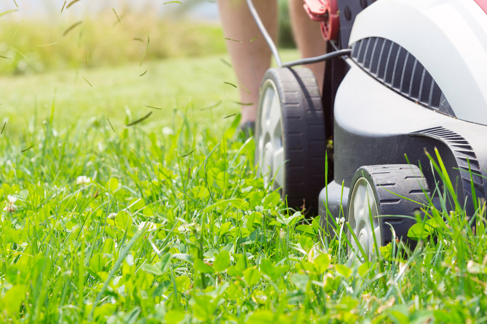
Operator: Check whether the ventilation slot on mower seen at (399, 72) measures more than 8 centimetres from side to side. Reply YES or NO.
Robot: NO
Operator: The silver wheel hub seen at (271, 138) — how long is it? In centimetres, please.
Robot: 14.3 centimetres
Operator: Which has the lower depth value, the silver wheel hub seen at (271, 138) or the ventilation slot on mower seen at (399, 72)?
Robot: the ventilation slot on mower
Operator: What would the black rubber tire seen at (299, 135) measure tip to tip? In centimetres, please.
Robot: 17.3 centimetres
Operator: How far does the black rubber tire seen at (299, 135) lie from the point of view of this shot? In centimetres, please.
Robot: 84.8 centimetres
